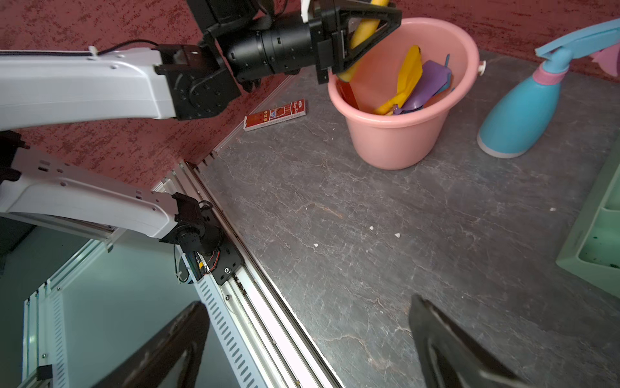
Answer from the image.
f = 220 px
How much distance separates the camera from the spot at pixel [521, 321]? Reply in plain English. Seen from the camera, the spot at pixel [521, 321] lies at a depth of 0.311 m.
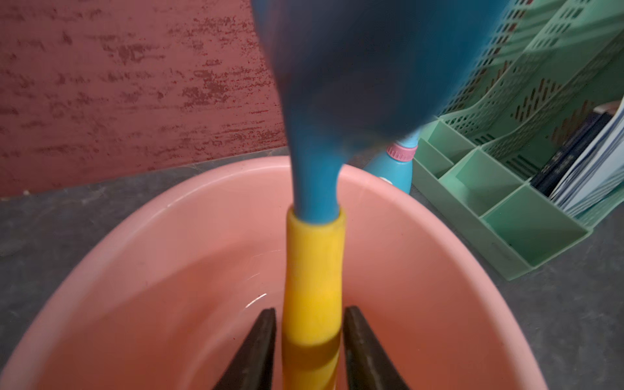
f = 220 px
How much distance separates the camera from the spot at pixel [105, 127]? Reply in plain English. Seen from the camera, the spot at pixel [105, 127] lies at a depth of 0.327 m.
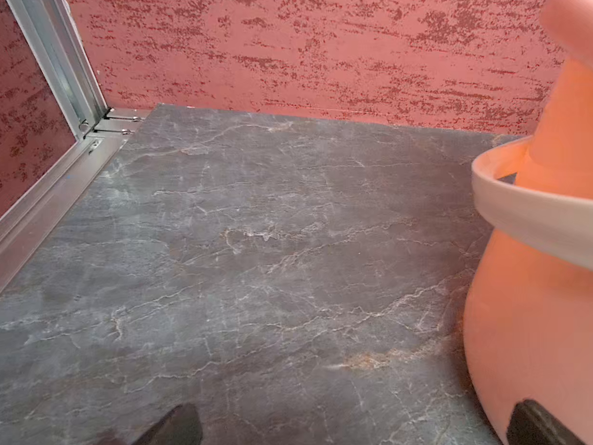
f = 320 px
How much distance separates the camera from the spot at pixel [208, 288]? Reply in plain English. Seen from the camera, the spot at pixel [208, 288] lies at a depth of 0.240 m.
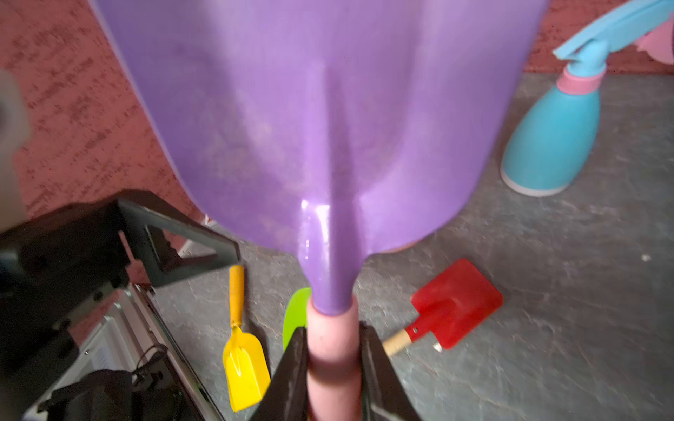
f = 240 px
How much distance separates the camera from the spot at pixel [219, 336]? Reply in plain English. Seen from the camera, the spot at pixel [219, 336] lies at a depth of 0.404 m.
